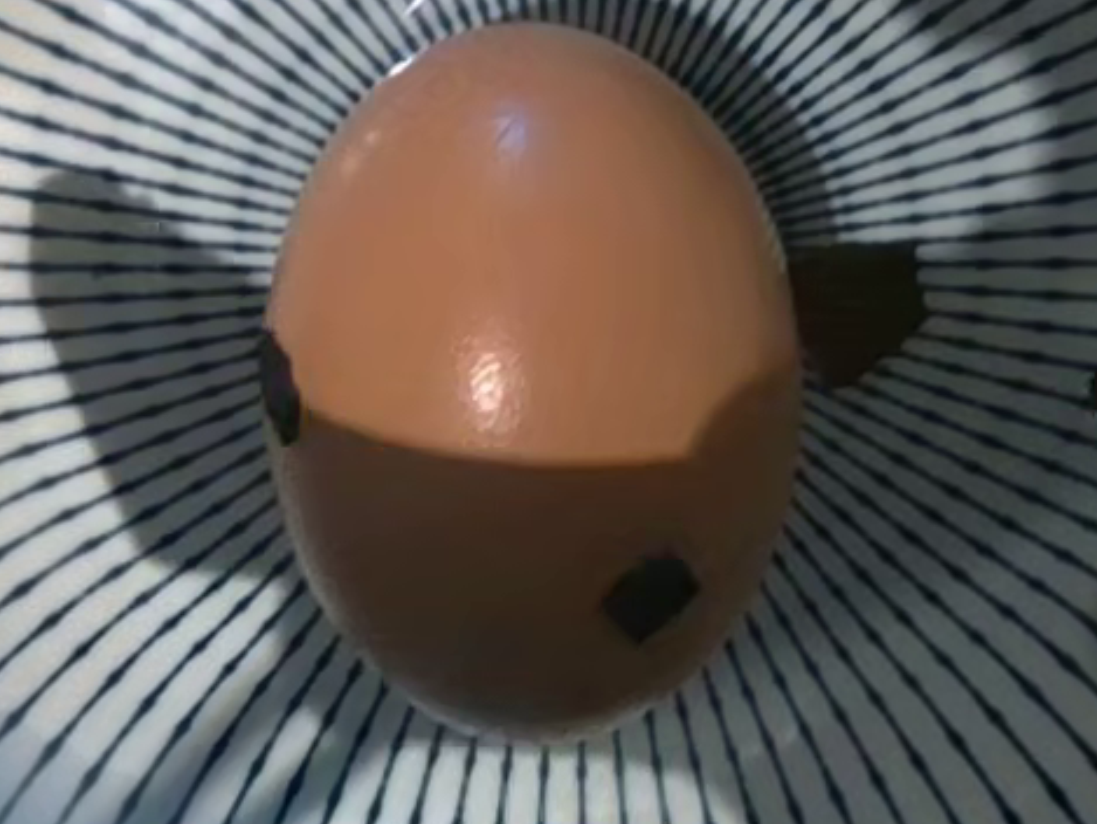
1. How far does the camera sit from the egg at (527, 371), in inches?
~4.3in.
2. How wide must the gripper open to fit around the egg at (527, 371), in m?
~0.045m.
